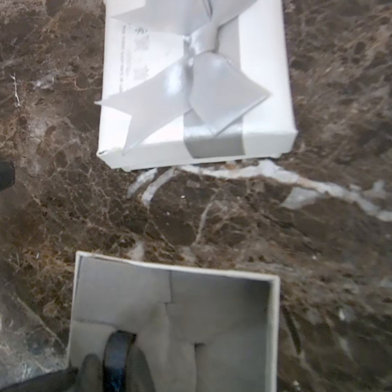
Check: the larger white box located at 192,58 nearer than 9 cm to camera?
no
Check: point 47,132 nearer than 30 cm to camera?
yes
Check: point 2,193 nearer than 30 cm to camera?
yes
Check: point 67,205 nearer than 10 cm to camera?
no
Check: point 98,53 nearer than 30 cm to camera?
yes
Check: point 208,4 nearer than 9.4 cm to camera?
no
